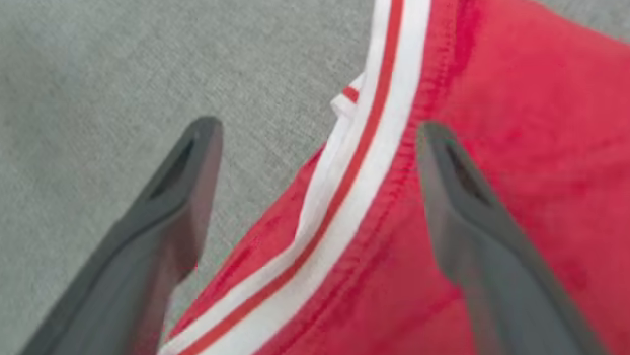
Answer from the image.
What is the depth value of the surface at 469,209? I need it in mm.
82 mm
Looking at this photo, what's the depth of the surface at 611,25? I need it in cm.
14.8 cm
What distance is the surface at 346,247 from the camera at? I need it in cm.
13.8 cm
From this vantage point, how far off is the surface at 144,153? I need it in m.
0.203 m
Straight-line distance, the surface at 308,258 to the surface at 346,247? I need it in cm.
1.2 cm
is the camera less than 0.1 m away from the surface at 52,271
no
